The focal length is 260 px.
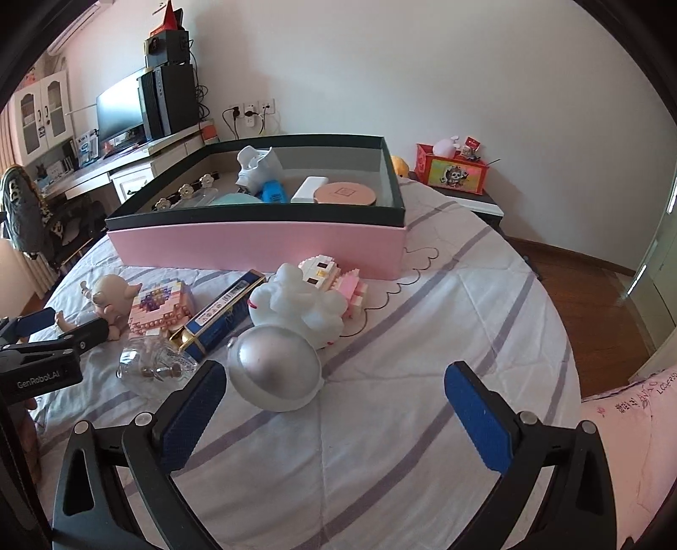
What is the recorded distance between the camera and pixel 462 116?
0.971 meters

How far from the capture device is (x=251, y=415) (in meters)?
0.120

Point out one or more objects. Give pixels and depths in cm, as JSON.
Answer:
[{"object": "silver dome", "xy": [275, 368], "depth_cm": 10.4}]

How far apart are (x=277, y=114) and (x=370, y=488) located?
4.634 ft

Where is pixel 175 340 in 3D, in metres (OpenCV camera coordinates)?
(-0.096, 0.031, 0.136)

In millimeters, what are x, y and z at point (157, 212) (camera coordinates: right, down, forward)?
(-144, -63, 171)

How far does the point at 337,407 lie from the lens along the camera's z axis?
123 mm

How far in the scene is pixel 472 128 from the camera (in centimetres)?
100.4

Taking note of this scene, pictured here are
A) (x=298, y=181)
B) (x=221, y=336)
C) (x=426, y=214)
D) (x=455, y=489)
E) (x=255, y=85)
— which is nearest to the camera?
(x=455, y=489)

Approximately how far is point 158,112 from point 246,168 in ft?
3.487

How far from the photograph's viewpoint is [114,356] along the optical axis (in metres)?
0.134

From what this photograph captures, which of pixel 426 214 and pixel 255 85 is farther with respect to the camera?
pixel 255 85

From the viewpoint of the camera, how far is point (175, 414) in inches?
2.60

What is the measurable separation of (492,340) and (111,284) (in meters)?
0.277

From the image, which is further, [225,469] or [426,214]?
[426,214]

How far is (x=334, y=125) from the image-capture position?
1104 mm

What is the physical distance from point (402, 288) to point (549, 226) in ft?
6.060

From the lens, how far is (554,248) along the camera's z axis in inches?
54.22
